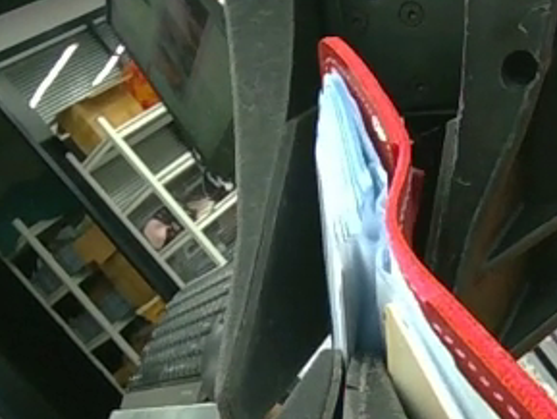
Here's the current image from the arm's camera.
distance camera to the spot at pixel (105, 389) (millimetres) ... 4711
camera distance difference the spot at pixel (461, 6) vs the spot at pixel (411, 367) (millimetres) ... 75
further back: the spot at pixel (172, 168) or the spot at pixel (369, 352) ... spot at pixel (172, 168)
